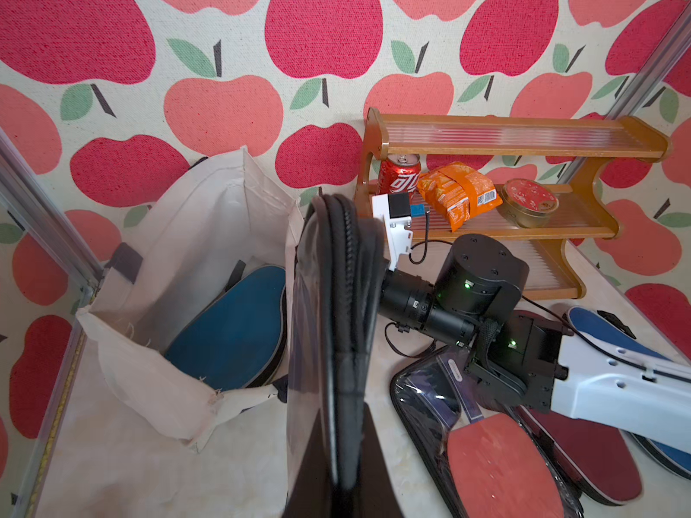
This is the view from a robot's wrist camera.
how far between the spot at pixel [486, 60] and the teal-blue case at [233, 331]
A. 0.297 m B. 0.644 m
B

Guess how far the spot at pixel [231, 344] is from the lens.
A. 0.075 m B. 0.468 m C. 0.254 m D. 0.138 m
B

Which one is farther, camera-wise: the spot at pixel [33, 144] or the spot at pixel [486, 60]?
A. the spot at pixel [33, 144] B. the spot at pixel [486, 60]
B

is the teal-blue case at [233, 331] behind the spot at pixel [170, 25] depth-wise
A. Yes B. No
A

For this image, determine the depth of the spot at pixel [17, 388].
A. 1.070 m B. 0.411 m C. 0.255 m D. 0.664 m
B

